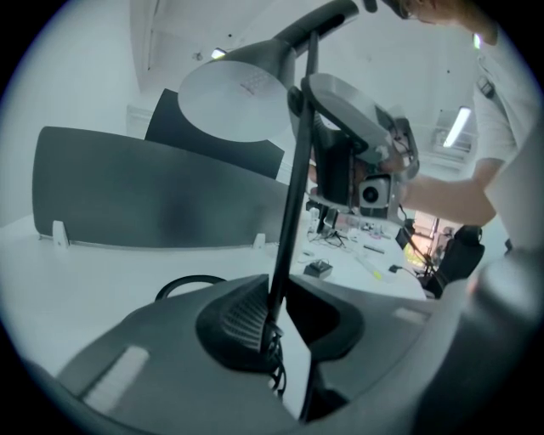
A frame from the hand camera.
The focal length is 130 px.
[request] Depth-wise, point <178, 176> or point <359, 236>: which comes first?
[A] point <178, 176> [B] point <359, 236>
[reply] A
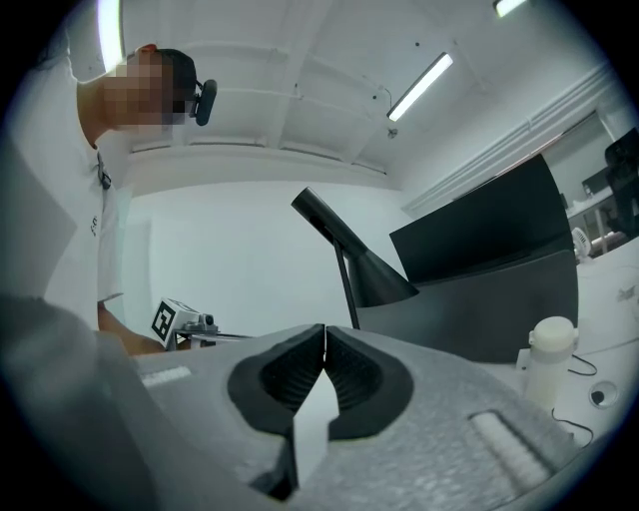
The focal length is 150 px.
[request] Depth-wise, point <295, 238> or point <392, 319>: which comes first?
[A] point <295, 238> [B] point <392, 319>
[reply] B
